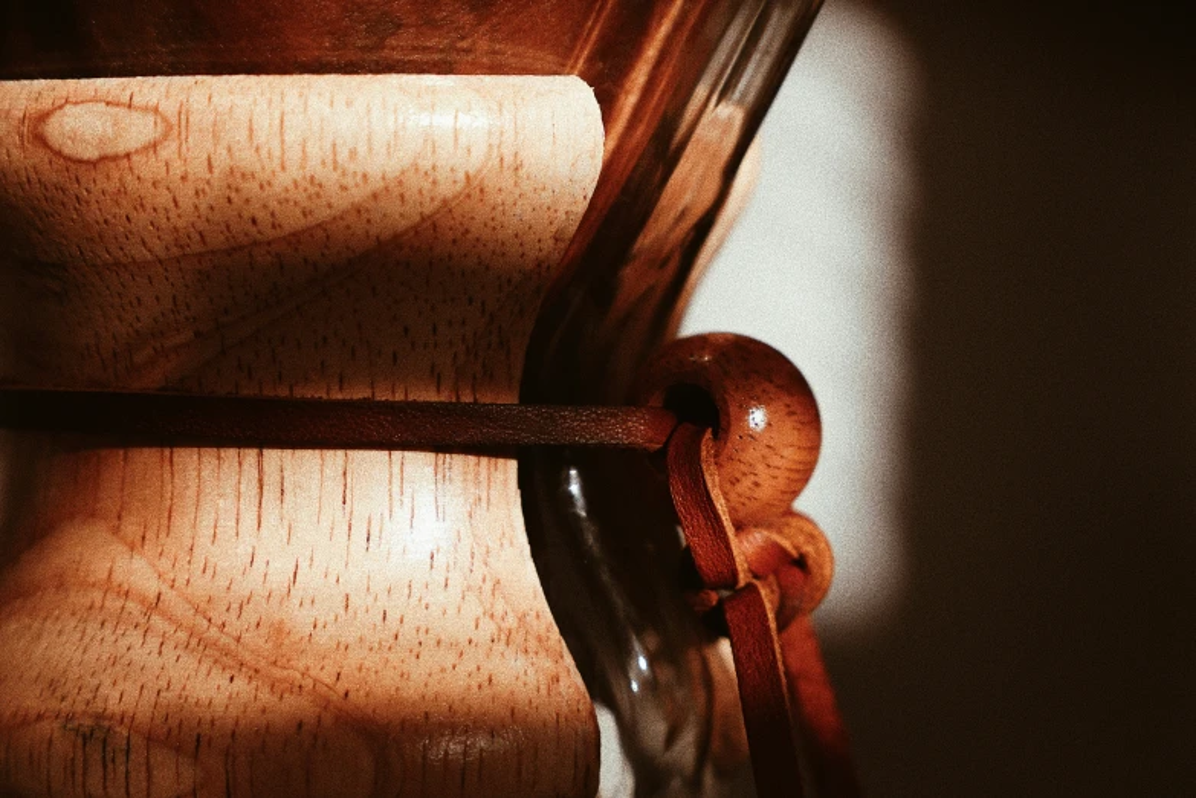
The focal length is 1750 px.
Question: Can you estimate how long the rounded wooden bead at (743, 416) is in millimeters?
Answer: 20

